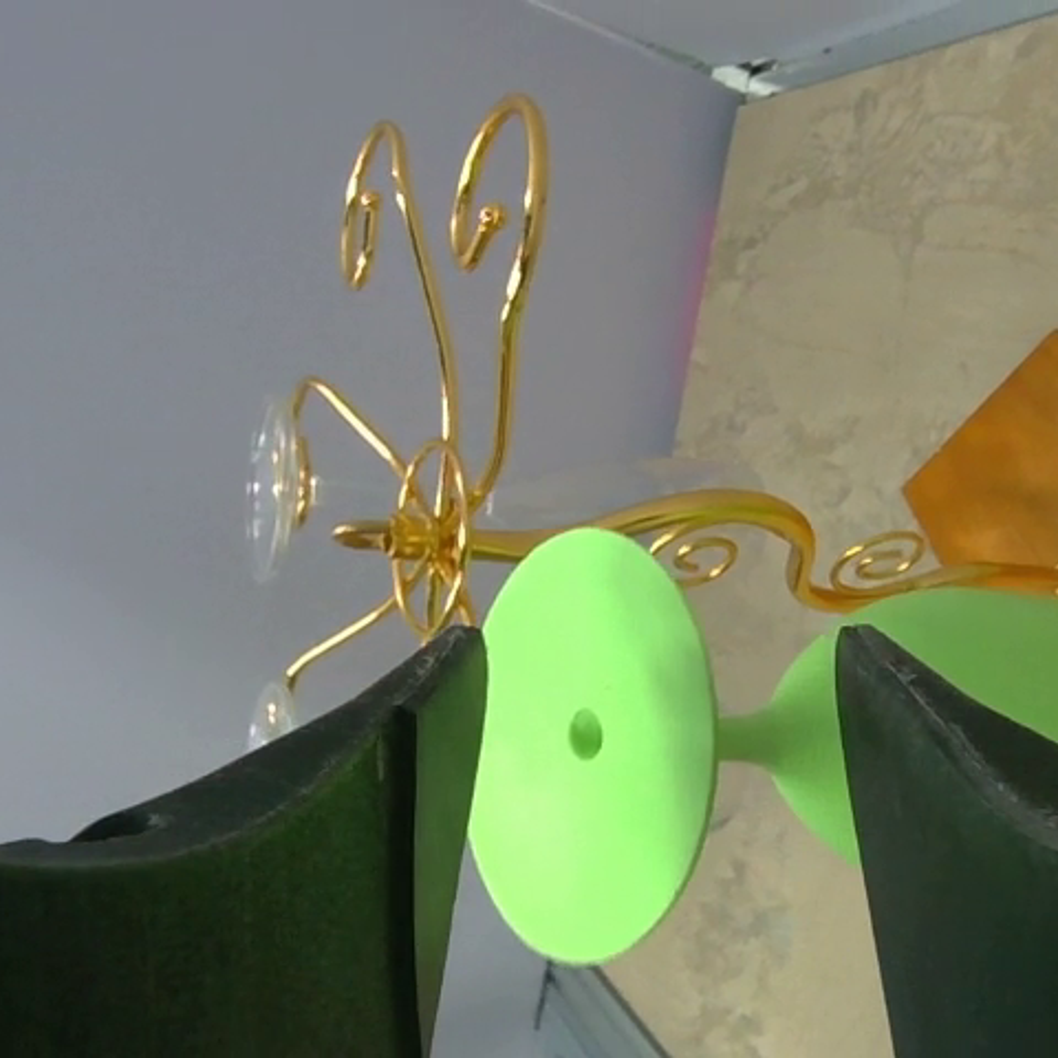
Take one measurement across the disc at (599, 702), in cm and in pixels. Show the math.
Actual size ~ 7.1 cm
Edges: (582, 964), (611, 533)
Apparent size = sqrt((611 - 582)**2 + (964 - 533)**2) = 432 px
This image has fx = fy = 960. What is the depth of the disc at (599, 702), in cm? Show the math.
Distance from the camera = focal length * actual size / apparent size = 960 * 7.1 / 432 = 15.8 cm
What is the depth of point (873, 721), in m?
0.121
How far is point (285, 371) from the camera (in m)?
0.639
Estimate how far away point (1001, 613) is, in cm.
24.7
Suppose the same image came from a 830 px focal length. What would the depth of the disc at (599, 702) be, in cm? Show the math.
Distance from the camera = focal length * actual size / apparent size = 830 * 7.1 / 432 = 13.6 cm
